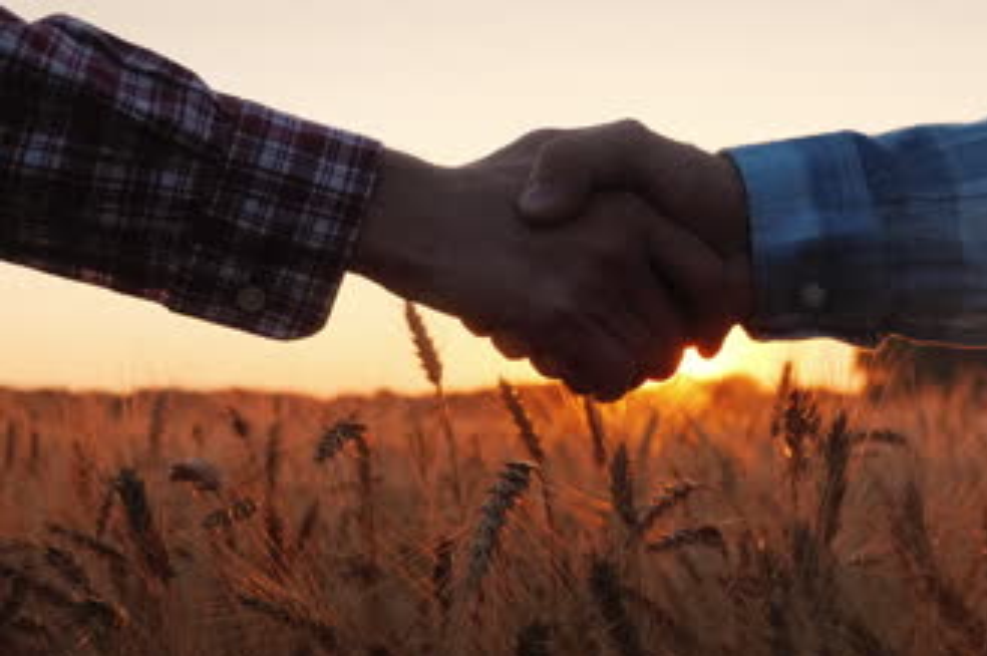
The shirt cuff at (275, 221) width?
~10.0 centimeters.

